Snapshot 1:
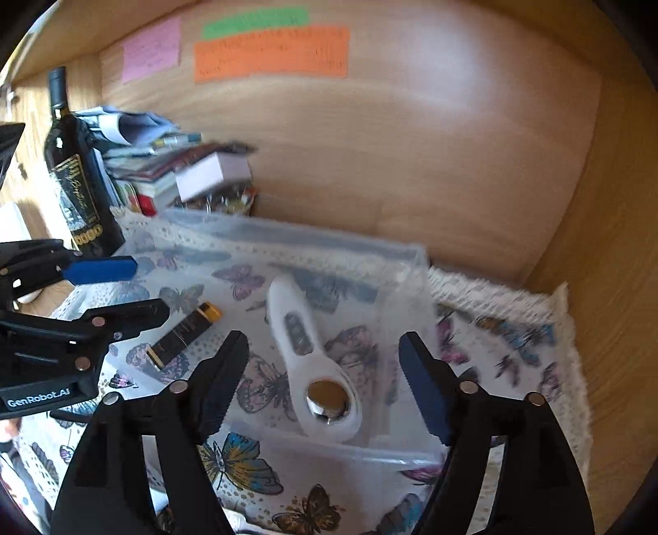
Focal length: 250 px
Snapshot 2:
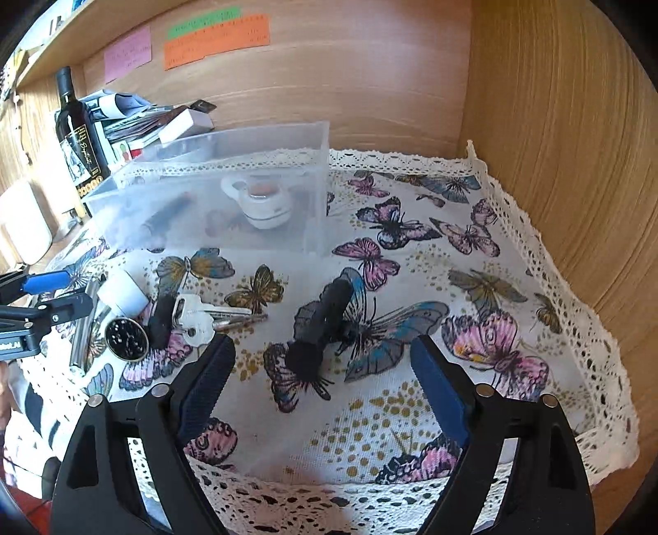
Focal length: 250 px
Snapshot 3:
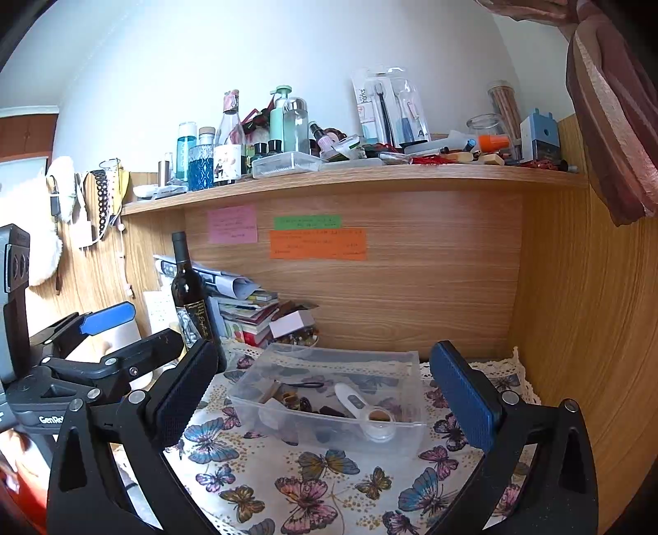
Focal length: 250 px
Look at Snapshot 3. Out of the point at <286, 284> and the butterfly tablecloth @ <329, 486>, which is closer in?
The butterfly tablecloth @ <329, 486> sits closer.
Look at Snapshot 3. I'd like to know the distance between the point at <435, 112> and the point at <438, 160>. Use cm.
approx 26.6 centimetres
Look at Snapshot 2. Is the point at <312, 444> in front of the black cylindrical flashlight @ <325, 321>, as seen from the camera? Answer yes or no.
yes
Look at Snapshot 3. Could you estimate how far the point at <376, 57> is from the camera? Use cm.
The camera is 37.7 centimetres from the point at <376, 57>.
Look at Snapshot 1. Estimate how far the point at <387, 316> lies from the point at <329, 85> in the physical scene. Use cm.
Approximately 25.3 centimetres.
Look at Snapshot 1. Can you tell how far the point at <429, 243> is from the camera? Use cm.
It's about 31.7 centimetres away.
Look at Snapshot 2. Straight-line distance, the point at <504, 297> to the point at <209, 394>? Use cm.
18.8 centimetres or so.
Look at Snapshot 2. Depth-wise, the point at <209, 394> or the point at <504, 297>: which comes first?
The point at <209, 394>, I think.
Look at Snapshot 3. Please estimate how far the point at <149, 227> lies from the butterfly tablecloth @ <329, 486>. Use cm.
Best guess: 60.4 centimetres.
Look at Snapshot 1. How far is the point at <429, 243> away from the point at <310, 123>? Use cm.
Just about 21.5 centimetres.
